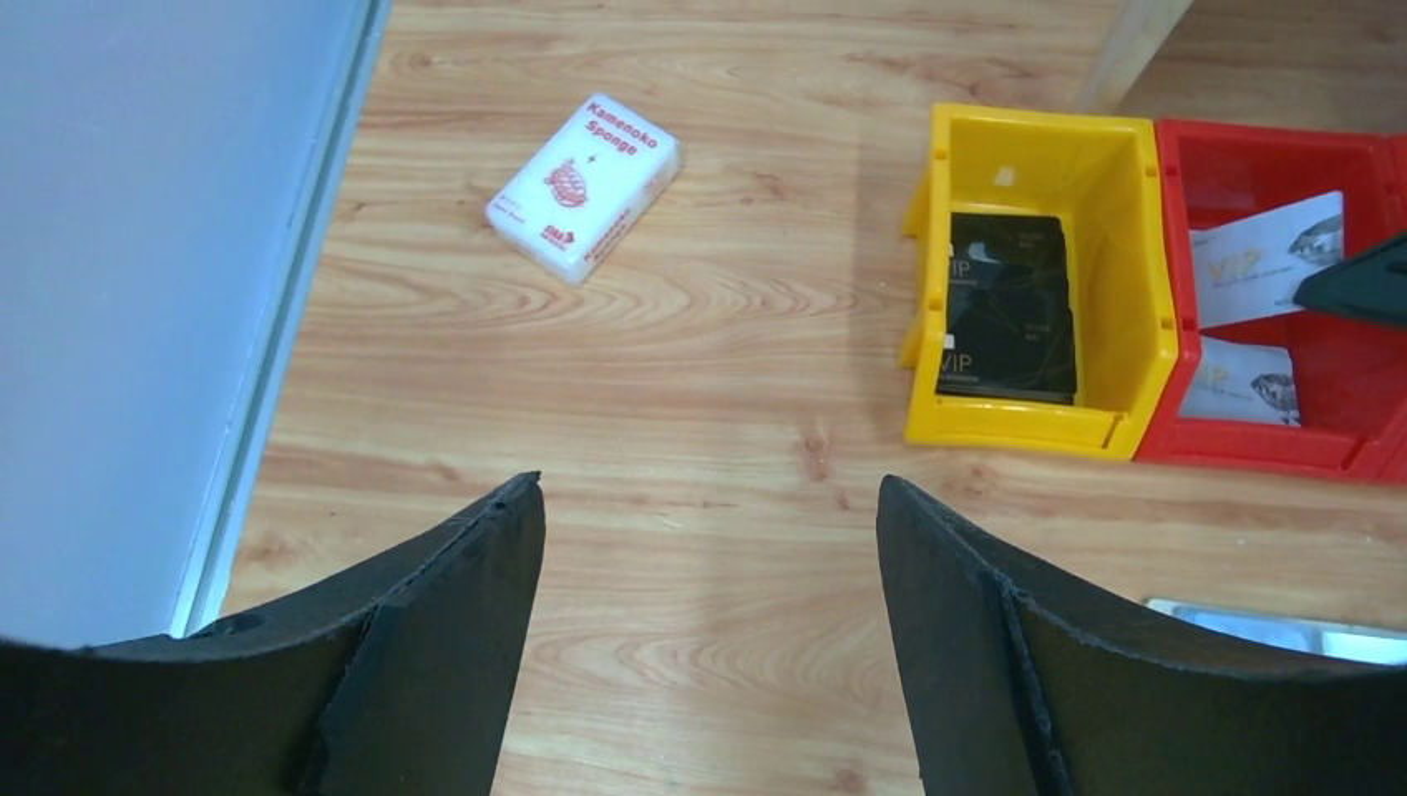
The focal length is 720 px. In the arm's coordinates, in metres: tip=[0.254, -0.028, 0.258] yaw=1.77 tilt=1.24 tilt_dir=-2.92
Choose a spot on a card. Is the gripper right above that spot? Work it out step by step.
Card: pixel (1258, 256)
Where the gripper would land: (728, 599)
Error right in the image ~ 0.267 m
Error up in the image ~ 0.162 m
Image right, in the arm's axes = (cos(yaw), sin(yaw)) = (cos(1.77), sin(1.77)) = (-0.198, 0.980)
Image up, in the arm's axes = (-sin(yaw), cos(yaw)) = (-0.980, -0.198)
Move = error right * image right + error up * image up = 0.267 * (-0.198, 0.980) + 0.162 * (-0.980, -0.198) = (-0.212, 0.230) m
Goal = tip + move = (0.254, -0.028) + (-0.212, 0.230) = (0.042, 0.202) m
Distance to move = sqrt((-0.212)**2 + 0.230**2) = 0.313 m
Lined up (within 0.02 m)? 0.313 >= 0.02, so no
